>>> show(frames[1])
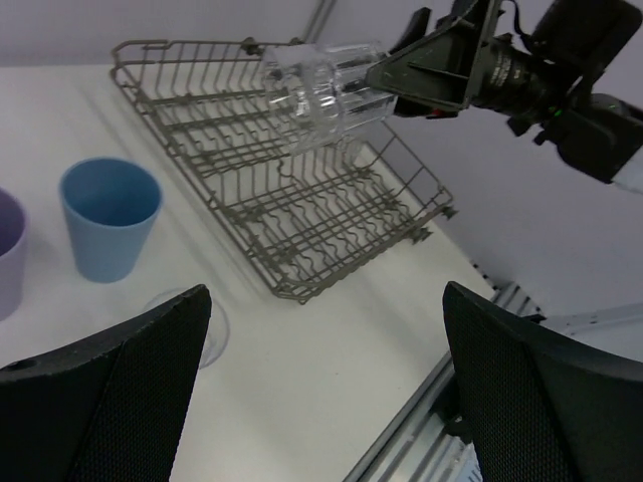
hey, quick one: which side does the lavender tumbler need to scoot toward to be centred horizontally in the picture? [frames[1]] right
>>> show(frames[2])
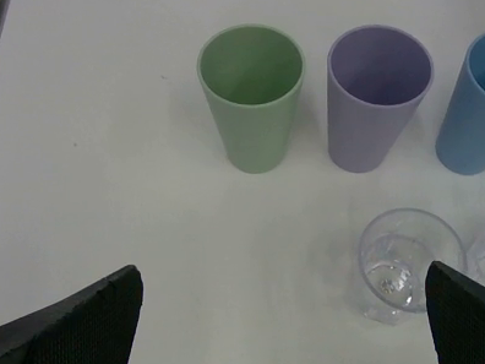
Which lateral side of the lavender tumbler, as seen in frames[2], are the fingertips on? left
